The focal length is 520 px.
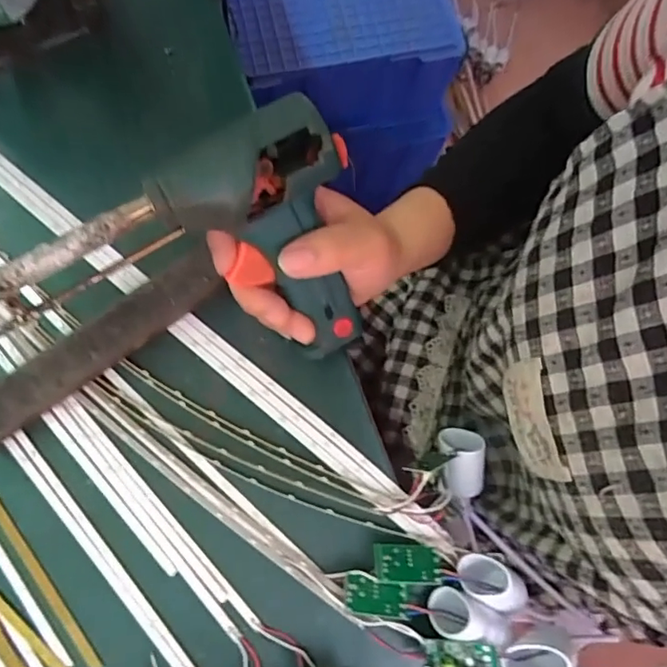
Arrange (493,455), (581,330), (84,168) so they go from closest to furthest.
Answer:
1. (581,330)
2. (493,455)
3. (84,168)

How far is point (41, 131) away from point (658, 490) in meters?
0.482

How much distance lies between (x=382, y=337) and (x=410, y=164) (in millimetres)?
675

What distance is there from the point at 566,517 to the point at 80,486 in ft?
0.893

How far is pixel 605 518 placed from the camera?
242 mm

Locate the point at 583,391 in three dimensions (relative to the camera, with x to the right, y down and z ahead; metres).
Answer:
(0.111, 0.028, 0.253)

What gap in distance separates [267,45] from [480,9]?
94.9 cm

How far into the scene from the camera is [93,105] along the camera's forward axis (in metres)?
0.440

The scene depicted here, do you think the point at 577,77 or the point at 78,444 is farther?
the point at 577,77

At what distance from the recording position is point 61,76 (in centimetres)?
40.5

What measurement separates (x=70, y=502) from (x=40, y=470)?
0.089 feet

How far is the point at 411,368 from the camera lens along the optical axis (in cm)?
43.1

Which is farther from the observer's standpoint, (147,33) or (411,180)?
(411,180)

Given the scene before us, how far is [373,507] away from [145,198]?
0.213m

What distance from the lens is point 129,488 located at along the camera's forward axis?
30.3 centimetres

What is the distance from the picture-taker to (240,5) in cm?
78.9

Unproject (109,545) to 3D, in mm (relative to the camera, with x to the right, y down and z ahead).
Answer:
(-136, 129, 294)

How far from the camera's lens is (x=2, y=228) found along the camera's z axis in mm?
332

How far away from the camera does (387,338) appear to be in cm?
48.0

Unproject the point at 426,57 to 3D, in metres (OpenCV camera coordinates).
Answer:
(0.129, -0.402, 0.825)

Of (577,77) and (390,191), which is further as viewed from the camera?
(390,191)

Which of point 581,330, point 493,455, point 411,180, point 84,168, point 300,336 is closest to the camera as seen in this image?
point 581,330

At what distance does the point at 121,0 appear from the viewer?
0.390 meters
